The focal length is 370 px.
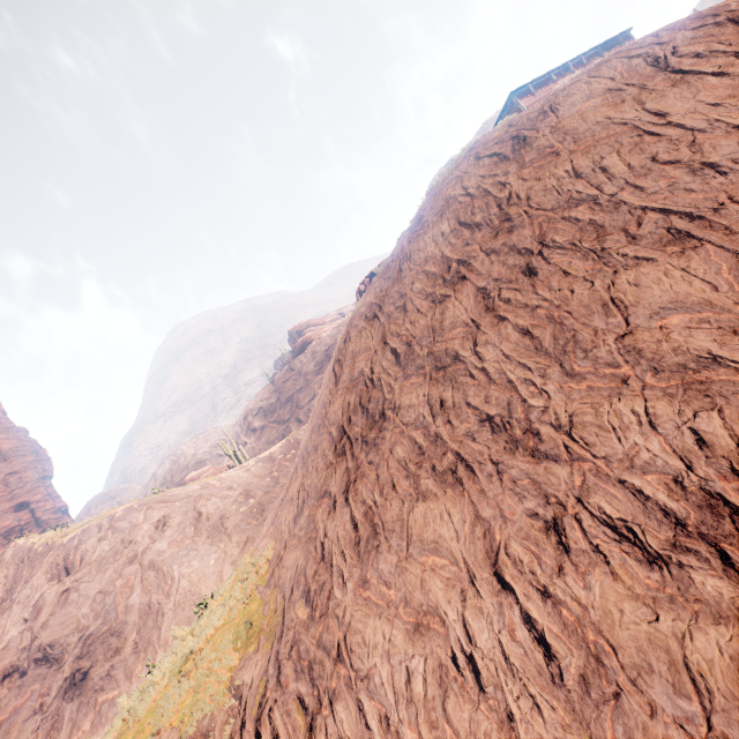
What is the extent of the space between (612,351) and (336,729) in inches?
239

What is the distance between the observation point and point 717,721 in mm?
2783

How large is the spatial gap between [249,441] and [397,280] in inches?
2066

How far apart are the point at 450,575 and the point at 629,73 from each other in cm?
838

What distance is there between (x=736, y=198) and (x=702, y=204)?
0.30m

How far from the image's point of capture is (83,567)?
20.6 m

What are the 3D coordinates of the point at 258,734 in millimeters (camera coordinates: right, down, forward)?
(-1588, 5208, 5266)

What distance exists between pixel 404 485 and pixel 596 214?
5.22 m

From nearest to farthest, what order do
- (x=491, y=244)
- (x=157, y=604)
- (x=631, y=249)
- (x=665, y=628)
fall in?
1. (x=665, y=628)
2. (x=631, y=249)
3. (x=491, y=244)
4. (x=157, y=604)

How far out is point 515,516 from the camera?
4.62m

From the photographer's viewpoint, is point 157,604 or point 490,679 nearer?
point 490,679

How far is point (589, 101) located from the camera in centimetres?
645

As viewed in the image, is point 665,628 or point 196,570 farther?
point 196,570

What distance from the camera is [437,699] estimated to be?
13.9ft

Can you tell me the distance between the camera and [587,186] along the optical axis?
5.92 m

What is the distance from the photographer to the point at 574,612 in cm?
373

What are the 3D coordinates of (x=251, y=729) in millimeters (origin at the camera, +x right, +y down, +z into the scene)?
(-1723, 5236, 5379)

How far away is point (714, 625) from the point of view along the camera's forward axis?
3049 millimetres

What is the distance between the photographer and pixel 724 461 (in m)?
3.53

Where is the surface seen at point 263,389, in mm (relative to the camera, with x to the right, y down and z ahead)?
(-16906, 3233, 59125)

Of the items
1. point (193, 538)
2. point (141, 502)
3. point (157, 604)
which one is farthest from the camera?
point (141, 502)

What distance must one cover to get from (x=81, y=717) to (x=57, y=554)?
10.0 m

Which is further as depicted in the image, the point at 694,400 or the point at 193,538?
the point at 193,538
